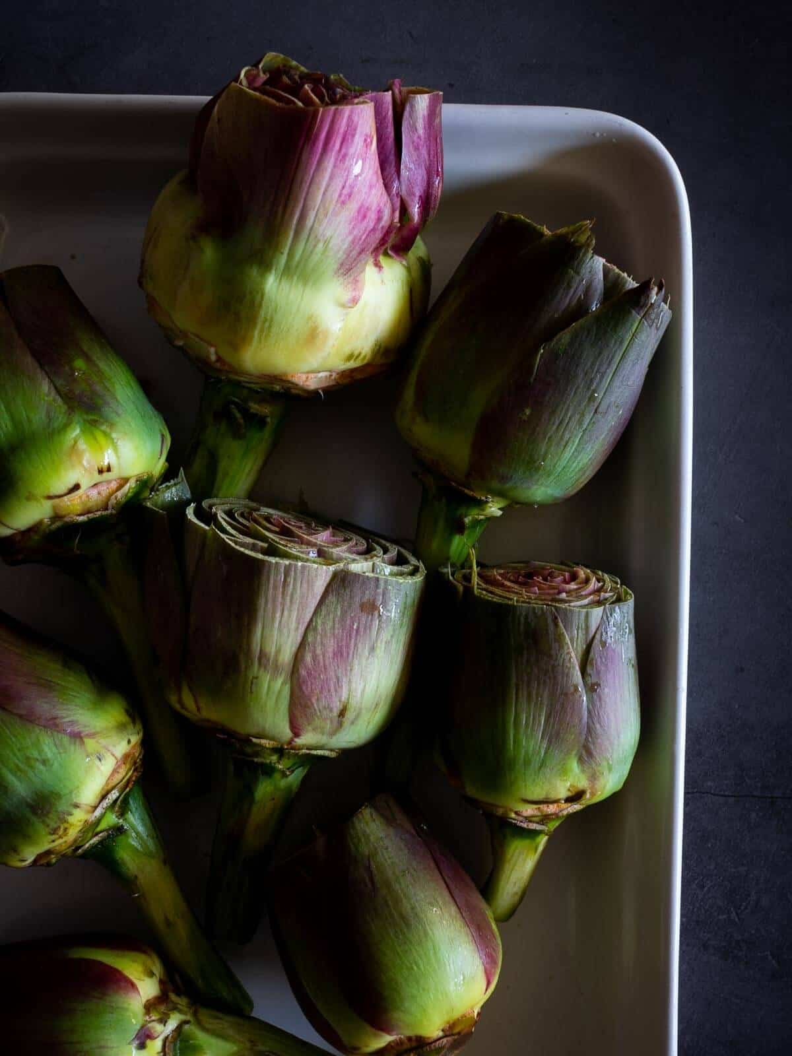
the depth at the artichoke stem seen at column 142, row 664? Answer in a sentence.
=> The picture puts the artichoke stem seen at column 142, row 664 at a depth of 43.2 centimetres.
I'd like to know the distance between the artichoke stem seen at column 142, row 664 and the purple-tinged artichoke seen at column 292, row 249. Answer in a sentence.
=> The segment joining the artichoke stem seen at column 142, row 664 and the purple-tinged artichoke seen at column 292, row 249 has a length of 13.1 centimetres.
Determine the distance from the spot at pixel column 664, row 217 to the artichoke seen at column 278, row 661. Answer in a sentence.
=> The distance of the spot at pixel column 664, row 217 from the artichoke seen at column 278, row 661 is about 18.1 centimetres.
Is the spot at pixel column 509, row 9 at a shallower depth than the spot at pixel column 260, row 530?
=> no
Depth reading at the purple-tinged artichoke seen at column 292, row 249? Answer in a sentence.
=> The purple-tinged artichoke seen at column 292, row 249 lies at roughly 38.8 centimetres from the camera.
